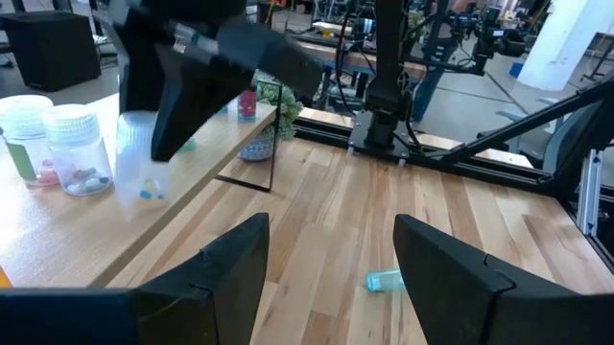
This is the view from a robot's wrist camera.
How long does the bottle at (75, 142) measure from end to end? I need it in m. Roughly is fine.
0.07 m
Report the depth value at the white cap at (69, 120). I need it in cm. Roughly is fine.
21 cm
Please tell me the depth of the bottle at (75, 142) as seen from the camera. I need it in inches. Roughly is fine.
8 in
